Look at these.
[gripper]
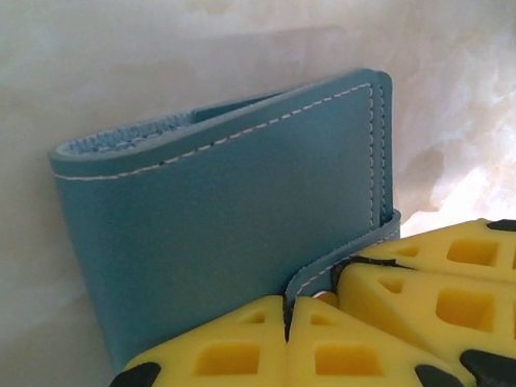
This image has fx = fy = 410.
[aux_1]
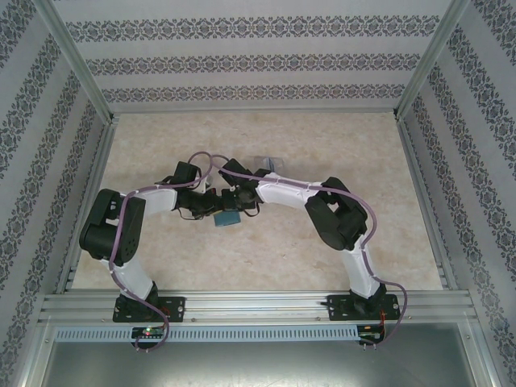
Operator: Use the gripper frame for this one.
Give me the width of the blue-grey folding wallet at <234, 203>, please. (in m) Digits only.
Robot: 0.042
